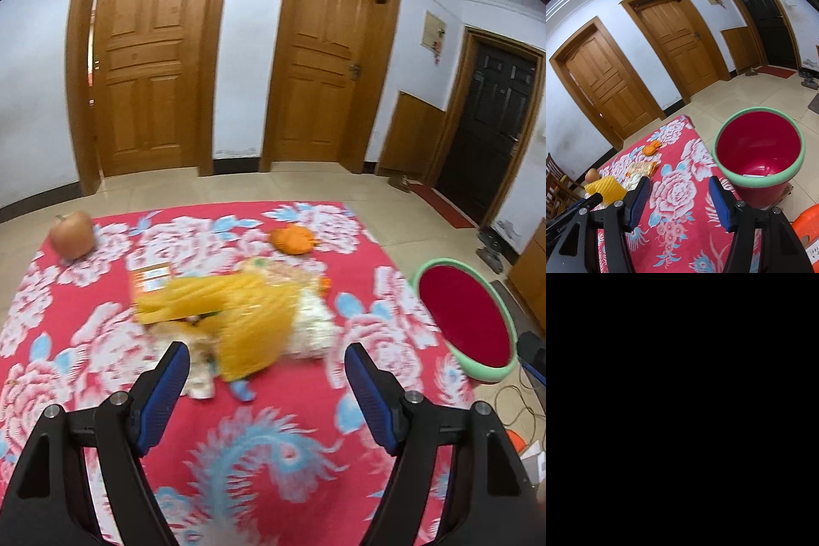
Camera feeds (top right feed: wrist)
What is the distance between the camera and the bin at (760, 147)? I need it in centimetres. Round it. 39 centimetres
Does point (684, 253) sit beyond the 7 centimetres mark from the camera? yes
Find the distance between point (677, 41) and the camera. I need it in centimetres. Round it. 168 centimetres
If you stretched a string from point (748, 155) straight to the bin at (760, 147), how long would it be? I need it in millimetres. 53 millimetres
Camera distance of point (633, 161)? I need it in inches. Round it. 17 inches
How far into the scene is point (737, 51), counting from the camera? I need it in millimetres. 1789 millimetres
